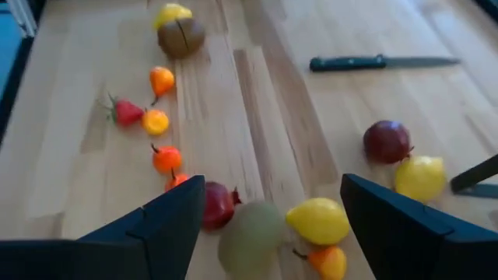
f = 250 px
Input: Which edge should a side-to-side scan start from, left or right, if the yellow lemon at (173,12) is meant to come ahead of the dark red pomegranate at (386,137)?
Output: Left.
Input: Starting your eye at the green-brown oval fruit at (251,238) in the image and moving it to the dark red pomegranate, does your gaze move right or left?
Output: Right.
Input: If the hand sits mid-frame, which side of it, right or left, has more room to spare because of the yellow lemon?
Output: Right.
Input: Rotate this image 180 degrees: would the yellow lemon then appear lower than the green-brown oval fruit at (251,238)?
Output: Yes.
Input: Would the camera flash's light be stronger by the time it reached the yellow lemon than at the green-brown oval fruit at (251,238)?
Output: No.
